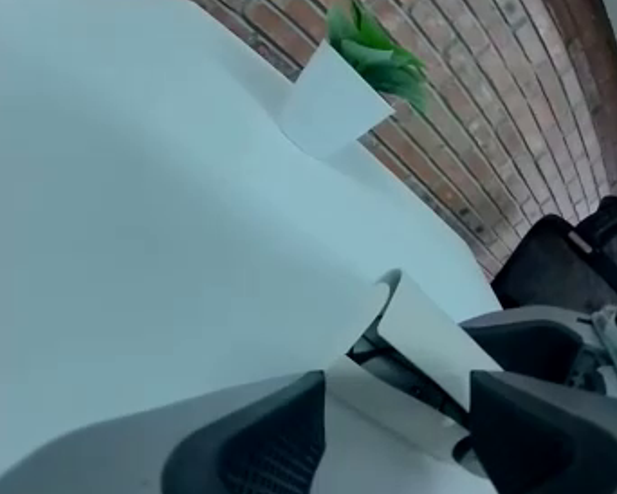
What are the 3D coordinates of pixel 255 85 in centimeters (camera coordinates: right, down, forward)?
(-7.7, -20.1, 32.9)

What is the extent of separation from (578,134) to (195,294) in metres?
0.986

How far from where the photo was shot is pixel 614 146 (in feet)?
1.626

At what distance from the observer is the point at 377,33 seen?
0.210m

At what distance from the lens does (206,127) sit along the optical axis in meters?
0.210

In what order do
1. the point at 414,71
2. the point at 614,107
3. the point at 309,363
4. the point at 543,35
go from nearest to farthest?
the point at 309,363, the point at 414,71, the point at 543,35, the point at 614,107

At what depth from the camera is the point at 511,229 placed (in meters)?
0.771

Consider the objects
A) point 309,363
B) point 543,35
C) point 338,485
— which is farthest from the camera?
point 543,35

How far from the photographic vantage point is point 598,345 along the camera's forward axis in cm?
10.0

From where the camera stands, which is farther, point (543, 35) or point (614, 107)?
point (614, 107)

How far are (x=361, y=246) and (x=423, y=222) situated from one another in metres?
0.263

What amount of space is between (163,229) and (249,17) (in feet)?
1.894

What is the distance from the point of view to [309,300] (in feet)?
0.555

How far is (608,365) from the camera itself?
0.291 feet

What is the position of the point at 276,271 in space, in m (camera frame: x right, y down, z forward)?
(-0.019, 0.014, 0.168)

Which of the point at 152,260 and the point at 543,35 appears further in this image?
the point at 543,35

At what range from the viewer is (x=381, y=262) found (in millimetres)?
258

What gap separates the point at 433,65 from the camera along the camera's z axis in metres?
0.494

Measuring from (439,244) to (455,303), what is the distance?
0.517 ft

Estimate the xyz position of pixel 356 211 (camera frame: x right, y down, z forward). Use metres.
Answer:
(0.050, -0.038, 0.293)

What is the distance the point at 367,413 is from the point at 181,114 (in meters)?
0.233

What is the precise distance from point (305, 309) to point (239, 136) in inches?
6.30

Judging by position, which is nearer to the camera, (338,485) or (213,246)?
(338,485)
